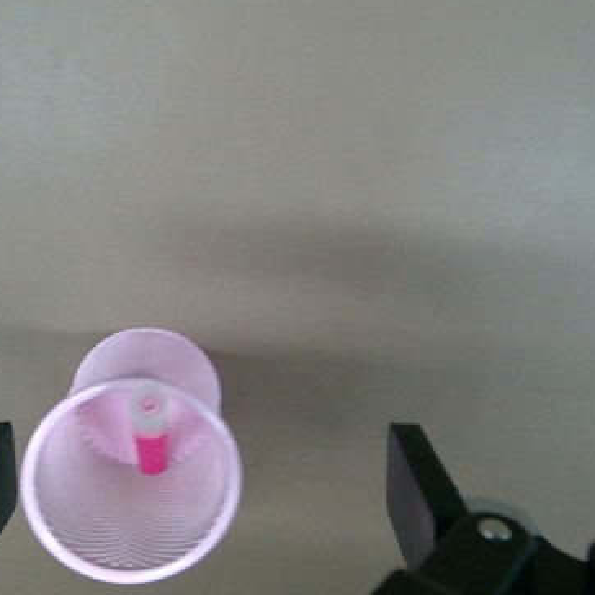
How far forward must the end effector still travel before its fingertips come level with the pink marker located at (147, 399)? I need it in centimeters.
8.1
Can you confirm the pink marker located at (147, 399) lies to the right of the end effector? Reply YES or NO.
NO
